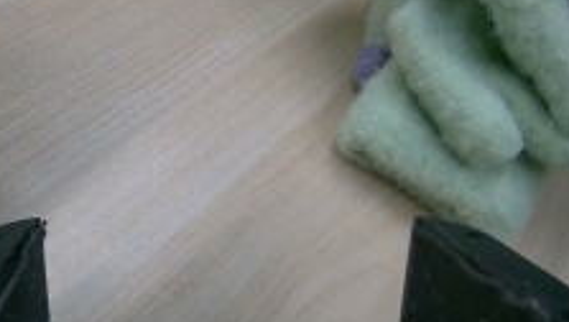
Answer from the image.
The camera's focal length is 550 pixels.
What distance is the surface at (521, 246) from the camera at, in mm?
185 mm or so.
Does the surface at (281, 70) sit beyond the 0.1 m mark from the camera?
Yes
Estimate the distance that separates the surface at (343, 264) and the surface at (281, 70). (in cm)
approx 6.7 cm
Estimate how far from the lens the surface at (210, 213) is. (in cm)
It's about 13.9 cm away.
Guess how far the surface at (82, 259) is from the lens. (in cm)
Looks like 11.6 cm.
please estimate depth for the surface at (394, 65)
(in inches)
Its depth is about 6.7 in.
